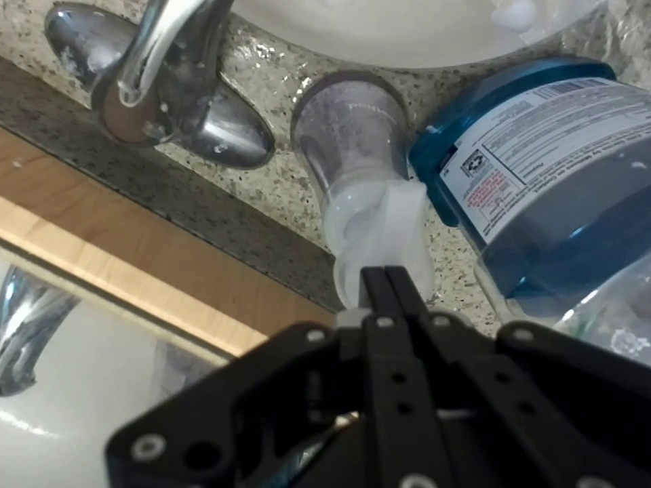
Distance to pixel (15, 469) exceeds distance to pixel (590, 133) by how much, in mm? -> 326
How much distance separates the camera from the chrome tap at (173, 74), in mm? -> 240
How far away does pixel (639, 388) sit from the point where this was shot, in mm? -> 105
What's the camera depth reading for pixel (62, 371), in mm? -> 462
If you measured from the camera, would pixel (167, 151) or pixel (200, 429) be closer? -> pixel (200, 429)
Quick one: depth of pixel (323, 55), in mm? -> 329
